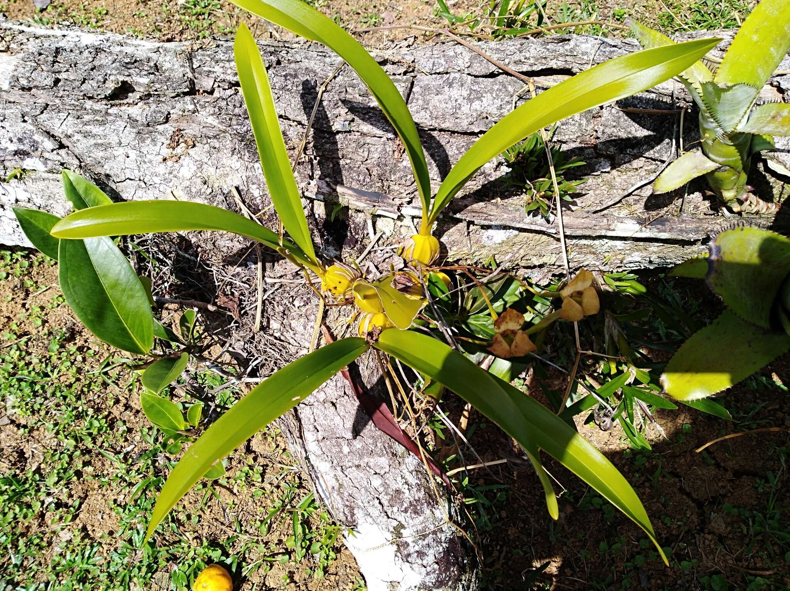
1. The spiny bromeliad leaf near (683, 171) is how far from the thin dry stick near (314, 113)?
around 36.1 centimetres
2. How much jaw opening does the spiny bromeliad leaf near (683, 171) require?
around 2.3 centimetres
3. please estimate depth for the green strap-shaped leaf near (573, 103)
around 46.5 centimetres
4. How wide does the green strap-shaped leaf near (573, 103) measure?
around 2.6 centimetres
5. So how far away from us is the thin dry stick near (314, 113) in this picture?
around 59.0 centimetres
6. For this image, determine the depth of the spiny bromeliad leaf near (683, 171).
around 55.6 centimetres
